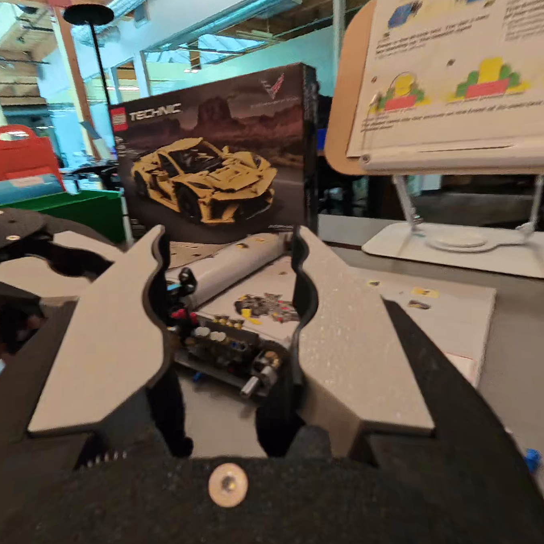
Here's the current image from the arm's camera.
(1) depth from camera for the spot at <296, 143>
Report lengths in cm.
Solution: I'd say 46.2 centimetres.
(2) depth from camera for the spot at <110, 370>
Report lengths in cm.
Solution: I'd say 6.9 centimetres.
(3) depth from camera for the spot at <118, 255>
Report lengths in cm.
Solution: I'd say 21.6 centimetres.
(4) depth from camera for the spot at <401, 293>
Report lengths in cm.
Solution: I'd say 37.4 centimetres.
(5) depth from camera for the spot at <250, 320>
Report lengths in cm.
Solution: I'd say 33.6 centimetres.
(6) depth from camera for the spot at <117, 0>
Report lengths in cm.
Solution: I'd say 398.0 centimetres.
